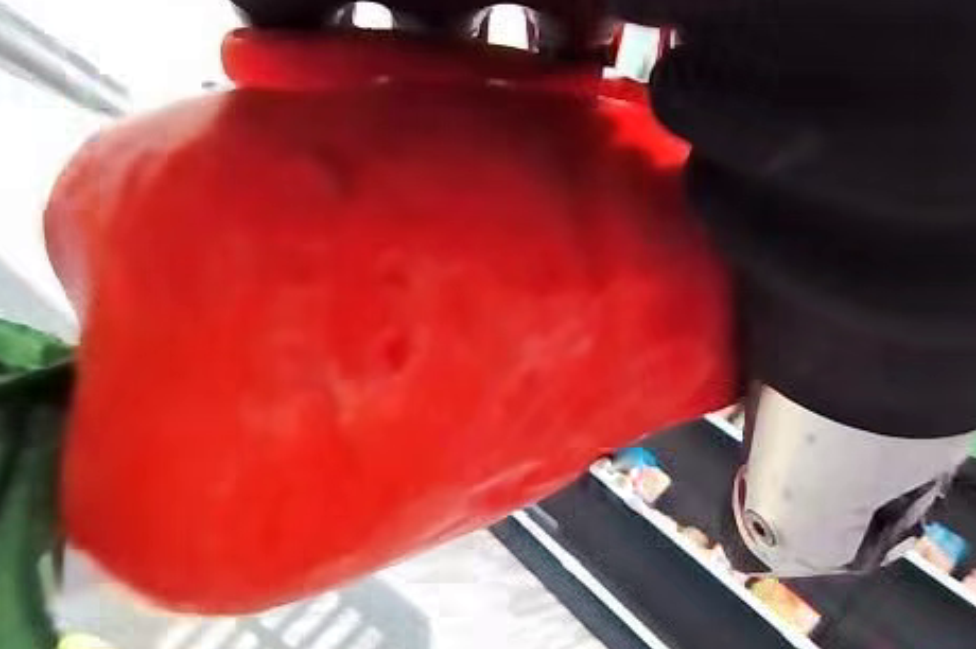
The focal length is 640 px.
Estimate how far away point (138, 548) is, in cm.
6.0
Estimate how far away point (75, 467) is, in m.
0.063
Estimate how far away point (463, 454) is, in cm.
7.2
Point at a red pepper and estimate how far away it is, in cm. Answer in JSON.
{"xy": [387, 281], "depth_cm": 6.4}
